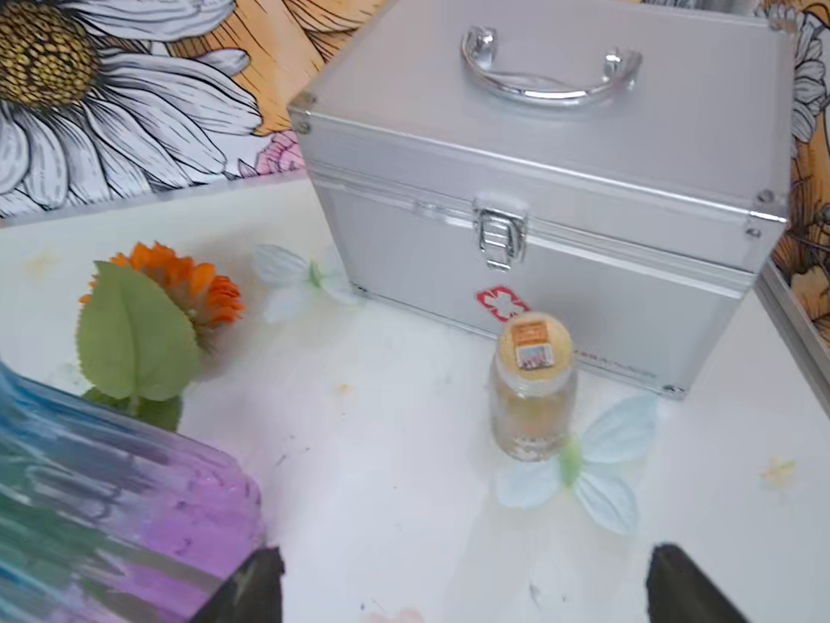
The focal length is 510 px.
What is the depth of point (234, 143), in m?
0.495
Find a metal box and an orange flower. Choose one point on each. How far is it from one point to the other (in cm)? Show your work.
Metal box: at (591, 196), depth: about 24.5 cm
Orange flower: at (199, 290), depth: about 35.5 cm
Gap across the image: about 25.1 cm
Depth gap = 35.5 - 24.5 = 11.0 cm
Distance = sqrt(gap across the image^2 + depth gap^2) = sqrt(25.1^2 + 11.0^2) = 27.4 cm
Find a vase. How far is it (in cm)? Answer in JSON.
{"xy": [59, 519], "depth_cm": 19.4}
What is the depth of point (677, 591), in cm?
8.0
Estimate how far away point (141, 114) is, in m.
0.457
